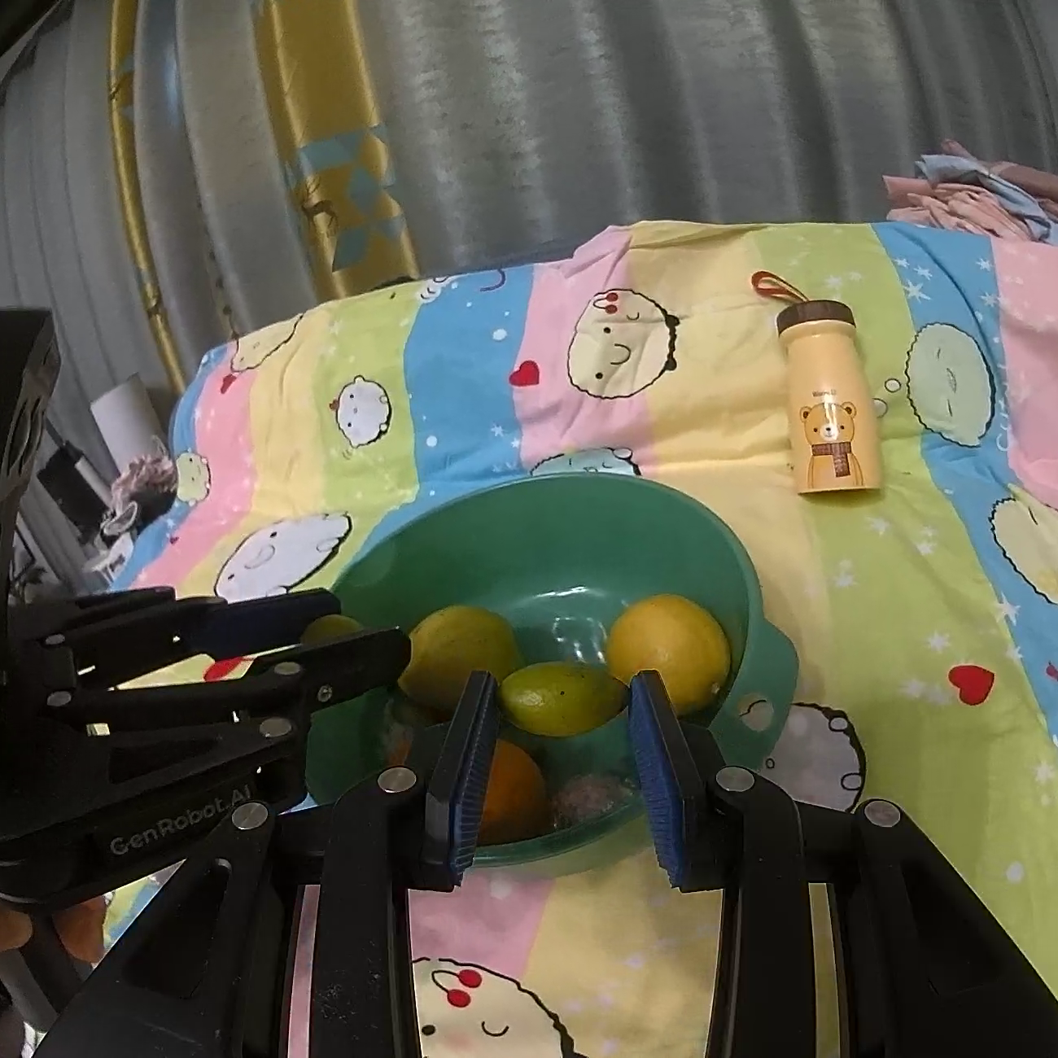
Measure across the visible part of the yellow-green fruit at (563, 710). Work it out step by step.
True size ~ 1.8 cm
Edges: (562, 662), (565, 737)
Size in the image = sqrt((565 - 562)**2 + (737 - 662)**2) = 75 px
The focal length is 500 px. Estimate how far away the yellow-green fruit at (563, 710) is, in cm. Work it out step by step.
Depth = focal length * true size / size in the image = 500 * 1.8 / 75 = 12.0 cm
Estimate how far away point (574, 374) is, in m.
0.395
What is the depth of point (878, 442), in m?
0.294
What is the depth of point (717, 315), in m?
0.364
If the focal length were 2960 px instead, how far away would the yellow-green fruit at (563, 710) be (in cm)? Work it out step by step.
Depth = focal length * true size / size in the image = 2960 * 1.8 / 75 = 71.0 cm
